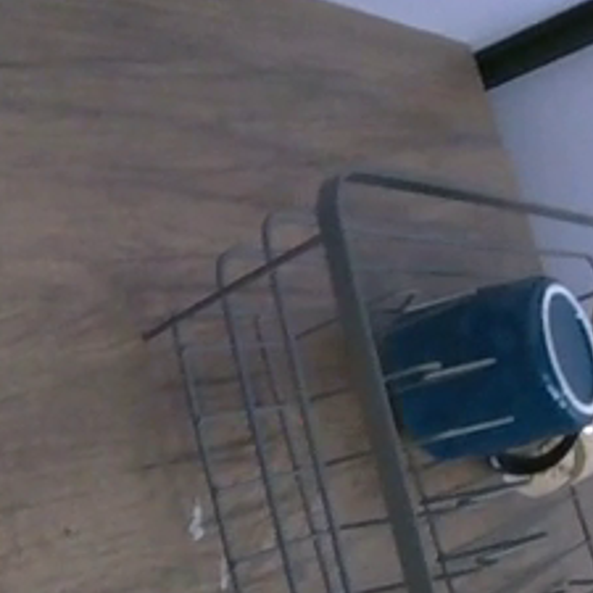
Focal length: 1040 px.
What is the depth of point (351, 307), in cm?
36.2
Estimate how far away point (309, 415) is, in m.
0.525
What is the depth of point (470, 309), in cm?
52.1
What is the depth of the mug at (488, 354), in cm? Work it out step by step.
Actual size ~ 8.8 cm
Edge pixels: (473, 293), (512, 451)
Size in pixels = sqrt((512 - 473)**2 + (451 - 293)**2) = 163 px
Distance = focal length * actual size / size in pixels = 1040 * 8.8 / 163 = 56.1 cm
